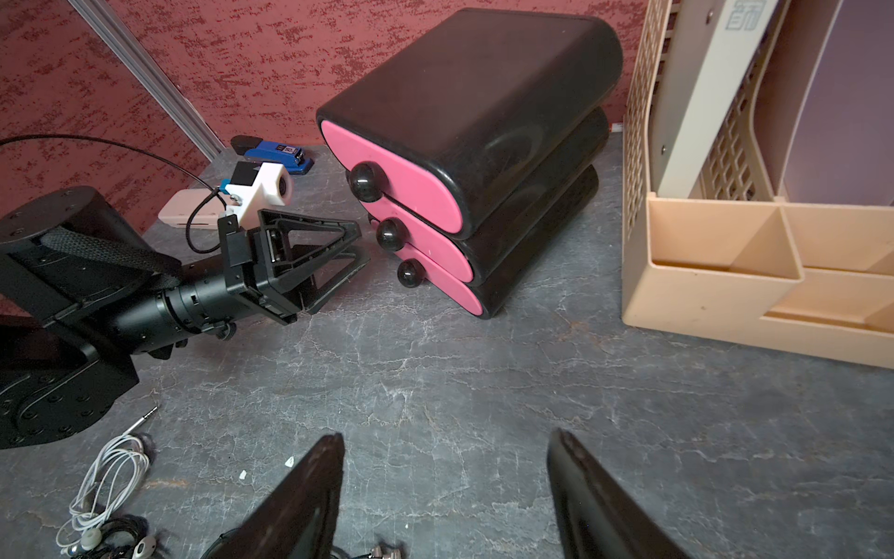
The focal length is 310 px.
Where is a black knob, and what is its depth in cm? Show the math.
Location: (368, 177)
Edge pixels: (354, 195), (381, 168)
Size in the image = √((381 − 354)² + (195 − 168)²) = 38 px
Physical size ≈ 2.8 cm
Distance from the camera = focal length × physical size / size in the image = 310 × 2.8 / 38 = 22.8 cm
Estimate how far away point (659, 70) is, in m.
0.296
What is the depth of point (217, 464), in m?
0.311
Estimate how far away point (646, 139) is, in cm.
29.3
